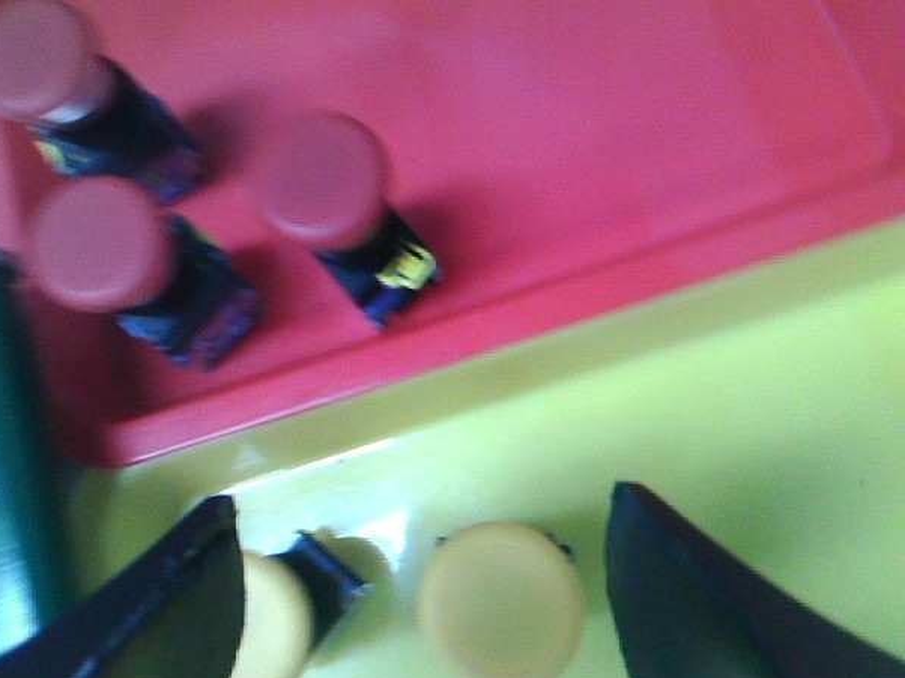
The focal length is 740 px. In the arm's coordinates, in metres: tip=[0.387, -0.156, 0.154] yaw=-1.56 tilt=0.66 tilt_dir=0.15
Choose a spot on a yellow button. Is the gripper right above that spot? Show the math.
Yellow button: pixel (502, 594)
Where the gripper would land: (465, 553)
Offset right in the picture ≈ 0.009 m
Offset up in the picture ≈ -0.009 m
Picture right, in the arm's axes = (cos(yaw), sin(yaw)) = (cos(-1.56), sin(-1.56)) = (0.011, -1.000)
Picture up, in the arm's axes = (-sin(yaw), cos(yaw)) = (1.000, 0.011)
Move = offset right * picture right + offset up * picture up = 0.009 * (0.011, -1.000) + (-0.009) * (1.000, 0.011) = (-0.009, -0.009) m
New position = tip + move = (0.387, -0.156) + (-0.009, -0.009) = (0.378, -0.165) m
Length of the move = sqrt((-0.009)^2 + (-0.009)^2) = 0.013 m
Lined up (within 0.02 m)? 0.013 < 0.02, so yes
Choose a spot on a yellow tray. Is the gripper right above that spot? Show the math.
Yellow tray: pixel (743, 394)
Where the gripper would land: (465, 553)
Offset right in the picture ≈ 0.089 m
Offset up in the picture ≈ 0.050 m
Picture right, in the arm's axes = (cos(yaw), sin(yaw)) = (cos(-1.56), sin(-1.56)) = (0.011, -1.000)
Picture up, in the arm's axes = (-sin(yaw), cos(yaw)) = (1.000, 0.011)
Move = offset right * picture right + offset up * picture up = 0.089 * (0.011, -1.000) + 0.050 * (1.000, 0.011) = (0.051, -0.088) m
New position = tip + move = (0.387, -0.156) + (0.051, -0.088) = (0.438, -0.244) m
Length of the move = sqrt(0.051^2 + (-0.088)^2) = 0.102 m
Lined up (within 0.02 m)? 0.102 >= 0.02, so no
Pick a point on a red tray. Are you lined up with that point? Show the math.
Red tray: pixel (602, 157)
Where the gripper would land: (465, 553)
Offset right in the picture ≈ 0.049 m
Offset up in the picture ≈ 0.137 m
Picture right, in the arm's axes = (cos(yaw), sin(yaw)) = (cos(-1.56), sin(-1.56)) = (0.011, -1.000)
Picture up, in the arm's axes = (-sin(yaw), cos(yaw)) = (1.000, 0.011)
Move = offset right * picture right + offset up * picture up = 0.049 * (0.011, -1.000) + 0.137 * (1.000, 0.011) = (0.138, -0.047) m
New position = tip + move = (0.387, -0.156) + (0.138, -0.047) = (0.525, -0.203) m
Length of the move = sqrt(0.138^2 + (-0.047)^2) = 0.146 m
Lined up (within 0.02 m)? 0.146 >= 0.02, so no
